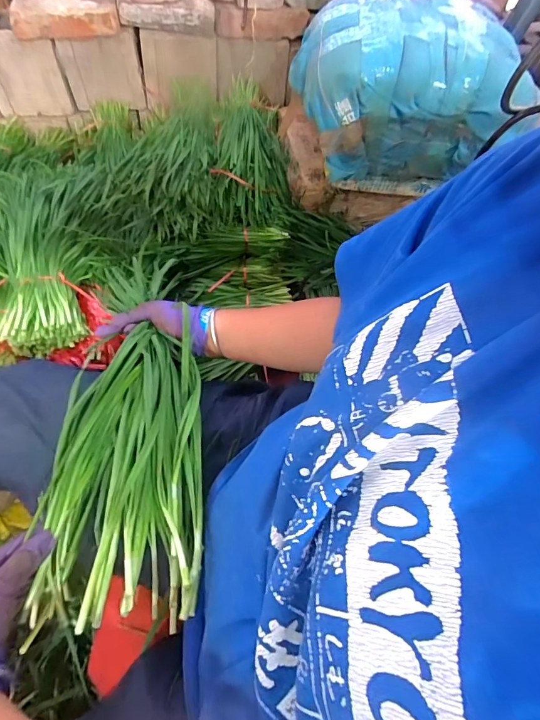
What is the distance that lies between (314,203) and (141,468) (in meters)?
0.832

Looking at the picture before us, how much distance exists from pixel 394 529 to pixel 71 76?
4.239ft

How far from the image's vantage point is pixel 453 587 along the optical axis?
0.175 meters

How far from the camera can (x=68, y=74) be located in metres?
0.990

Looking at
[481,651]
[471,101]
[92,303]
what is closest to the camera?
[481,651]

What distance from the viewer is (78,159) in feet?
3.217

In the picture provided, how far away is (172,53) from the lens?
979mm

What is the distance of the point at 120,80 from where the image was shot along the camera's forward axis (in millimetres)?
1015

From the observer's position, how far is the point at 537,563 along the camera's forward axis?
0.158 meters

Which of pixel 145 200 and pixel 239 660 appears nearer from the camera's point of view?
pixel 239 660

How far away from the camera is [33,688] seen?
0.655m

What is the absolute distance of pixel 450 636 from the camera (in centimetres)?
16.5

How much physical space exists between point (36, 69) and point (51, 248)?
2.388ft

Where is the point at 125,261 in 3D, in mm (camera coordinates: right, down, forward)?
(-279, -191, 756)

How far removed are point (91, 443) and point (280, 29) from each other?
1.113 meters

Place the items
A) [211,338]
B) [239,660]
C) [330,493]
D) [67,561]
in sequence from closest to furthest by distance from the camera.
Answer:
[330,493] → [239,660] → [67,561] → [211,338]

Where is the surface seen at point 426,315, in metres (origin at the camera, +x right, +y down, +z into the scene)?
(0.088, -0.027, 0.232)

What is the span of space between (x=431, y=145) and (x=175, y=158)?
1.866 ft

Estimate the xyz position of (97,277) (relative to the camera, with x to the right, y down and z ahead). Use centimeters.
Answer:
(-30.9, -15.0, 70.6)

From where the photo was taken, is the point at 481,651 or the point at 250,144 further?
the point at 250,144

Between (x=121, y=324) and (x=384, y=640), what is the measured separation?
0.445m

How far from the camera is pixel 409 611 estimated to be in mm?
181

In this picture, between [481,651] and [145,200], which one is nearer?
[481,651]
